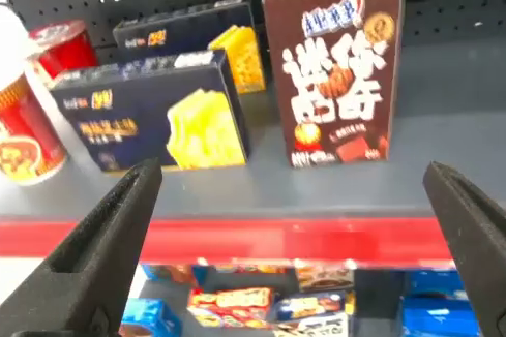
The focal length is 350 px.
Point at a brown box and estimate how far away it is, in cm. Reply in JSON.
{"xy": [333, 84], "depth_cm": 25.9}
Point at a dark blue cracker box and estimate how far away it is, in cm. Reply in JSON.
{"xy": [158, 114], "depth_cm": 30.2}
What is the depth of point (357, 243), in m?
0.280
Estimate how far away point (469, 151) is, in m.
0.304
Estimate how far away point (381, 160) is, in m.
0.312
